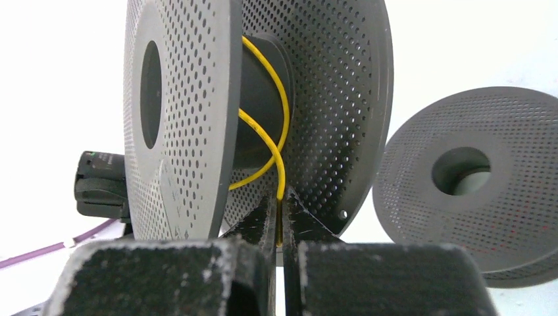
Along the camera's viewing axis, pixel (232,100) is 8 cm out.
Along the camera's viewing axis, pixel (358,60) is 13 cm out.
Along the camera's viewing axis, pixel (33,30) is 50 cm out.
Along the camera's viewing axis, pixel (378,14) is 12 cm out.
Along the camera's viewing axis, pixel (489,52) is 39 cm out.
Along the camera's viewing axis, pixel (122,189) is 30 cm out.
